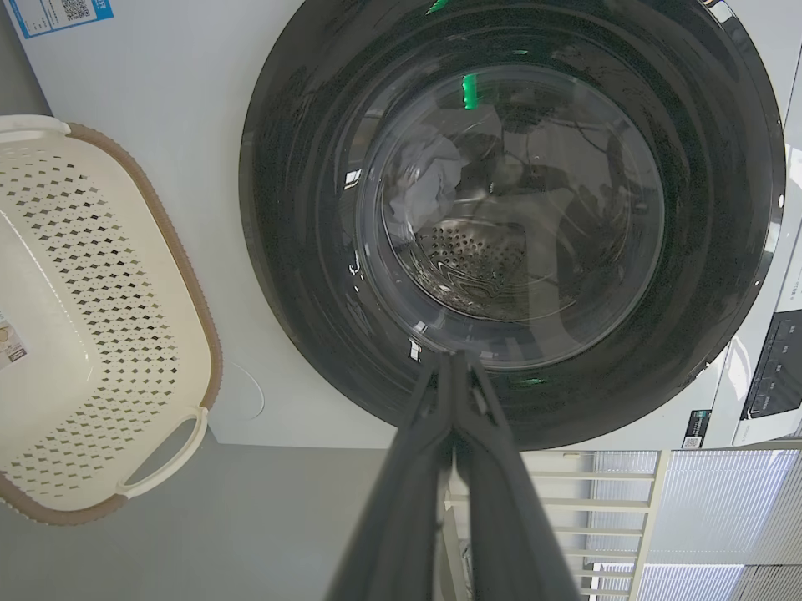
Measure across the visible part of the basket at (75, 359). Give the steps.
Actual span ≈ 29.4 cm
Opposite edges: (75, 125), (75, 522)
Apparent span = 522 - 125 = 397 px
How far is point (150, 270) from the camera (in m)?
0.40
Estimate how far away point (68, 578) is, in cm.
37.8
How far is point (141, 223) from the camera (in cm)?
37.5
